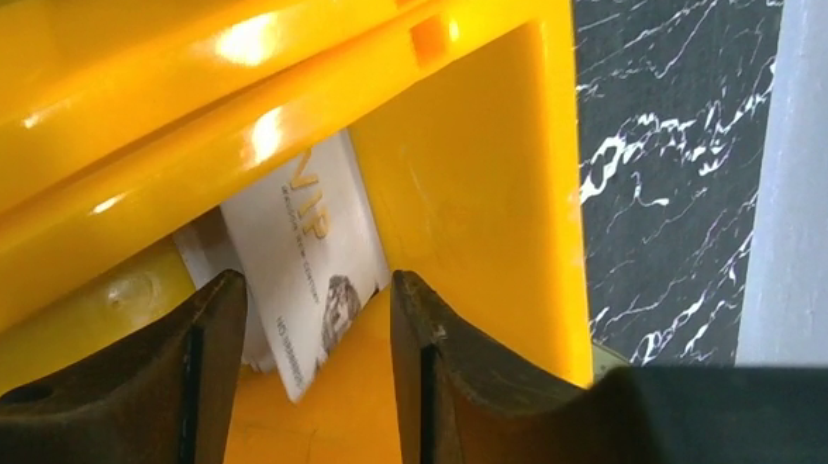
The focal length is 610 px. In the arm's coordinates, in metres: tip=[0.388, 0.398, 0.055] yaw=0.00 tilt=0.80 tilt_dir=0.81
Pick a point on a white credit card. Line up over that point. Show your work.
White credit card: at (297, 217)
Where the gripper would land: (278, 259)
Error right in the picture ≈ 0.009 m
Error up in the picture ≈ 0.009 m
Picture right, in the arm's axes = (cos(yaw), sin(yaw)) = (cos(0.00), sin(0.00)) = (1.000, 0.000)
Picture up, in the arm's axes = (-sin(yaw), cos(yaw)) = (0.000, 1.000)
Move = error right × picture right + error up × picture up = 0.009 × (1.000, 0.000) + 0.009 × (0.000, 1.000) = (0.009, 0.009) m
Goal = tip + move = (0.388, 0.398) + (0.009, 0.009) = (0.397, 0.407) m
Length of the move = √(0.009² + 0.009²) = 0.013 m
Lined up already (within 0.02 m)? 0.013 < 0.02, so yes
